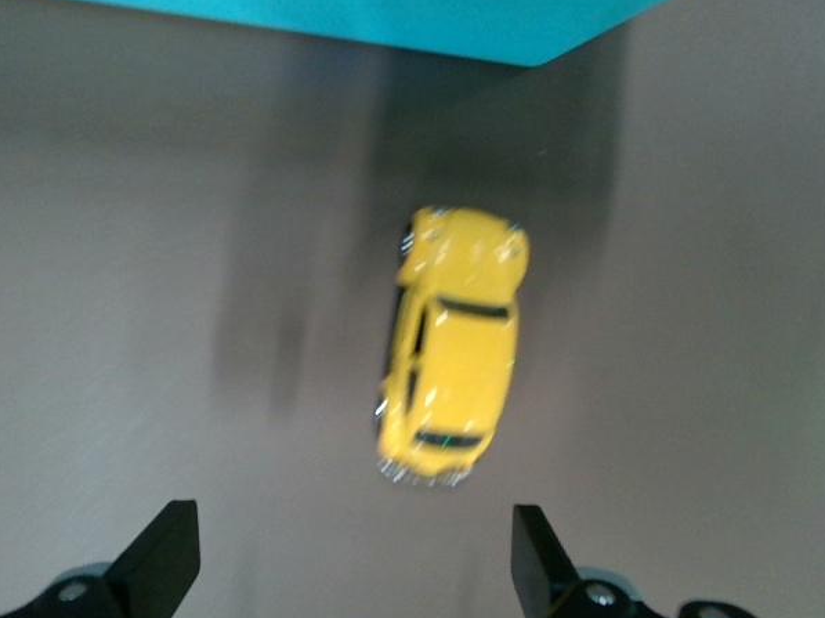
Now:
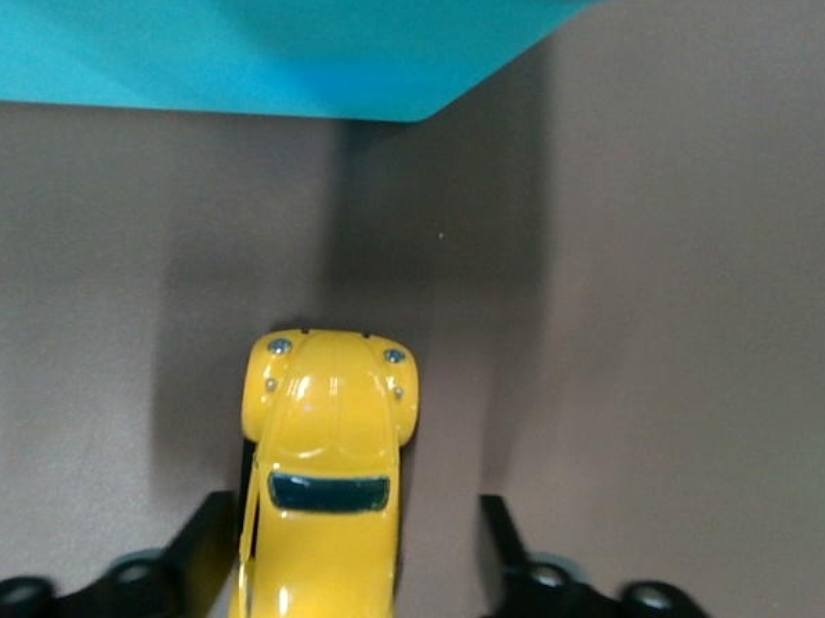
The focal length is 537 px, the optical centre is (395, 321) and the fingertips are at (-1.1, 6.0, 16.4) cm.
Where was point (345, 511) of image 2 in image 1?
[482, 322]
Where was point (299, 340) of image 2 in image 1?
[451, 208]
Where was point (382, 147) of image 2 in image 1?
[505, 84]
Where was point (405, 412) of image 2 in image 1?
[519, 266]
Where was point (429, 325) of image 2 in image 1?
[528, 217]
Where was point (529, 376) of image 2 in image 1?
[594, 266]
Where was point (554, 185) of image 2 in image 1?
[624, 126]
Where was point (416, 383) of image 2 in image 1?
[527, 248]
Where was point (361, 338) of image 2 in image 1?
[492, 213]
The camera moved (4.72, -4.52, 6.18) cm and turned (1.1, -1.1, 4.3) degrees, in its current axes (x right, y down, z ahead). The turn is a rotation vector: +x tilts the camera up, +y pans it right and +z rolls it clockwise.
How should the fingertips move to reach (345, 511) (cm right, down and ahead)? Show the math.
In image 1: (482, 322)
Lens distortion: small
Corrected for the turn = (482, 322) rotated by (-1.1, 1.1, -4.3) degrees = (493, 325)
Disparity in y = 325 - 511 = -186 px
Pixels from centre = 325 - 321 = 4 px
Depth = (focal length * move down - pixels from centre * move ahead) / disparity = (537 * (-4.52) - 4 * 6.18) / (-186) = (-2427.24 - 24.72) / (-186) = -2451.96 / (-186) = 13.2 cm
Right of the camera = (x - centre x) * depth / focal length = (345 - 395) * 13.2 / 537 = -1.2 cm
Down from the camera = (y - centre y) * depth / focal length = (511 - 321) * 13.2 / 537 = 4.7 cm
From the fingertips = (right, down, depth) - fingertips = (-1.2, 4.7, 13.2) - (-1.1, 6.0, 16.4) = (-0.1, -1.3, -3.2) cm
Between the fingers? maybe
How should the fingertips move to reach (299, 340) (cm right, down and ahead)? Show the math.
In image 1: (451, 208)
Lens distortion: small
Corrected for the turn = (451, 208) rotated by (-1.1, 1.1, -4.3) degrees = (453, 214)
Disparity in x = 453 - 299 = 154 px
Pixels from centre = 453 - 395 = 58 px
Depth = (focal length * move right - pixels from centre * move ahead) / disparity = (537 * 4.72 - 58 * 6.18) / 154 = (2534.64 - 358.44) / 154 = 2176.2 / 154 = 14.1 cm
Right of the camera = (x - centre x) * depth / focal length = (299 - 395) * 14.1 / 537 = -2.5 cm
Down from the camera = (y - centre y) * depth / focal length = (340 - 321) * 14.1 / 537 = 0.5 cm
From the fingertips = (right, down, depth) - fingertips = (-2.5, 0.5, 14.1) - (-1.1, 6.0, 16.4) = (-1.4, -5.5, -2.3) cm
Between the fingers? no
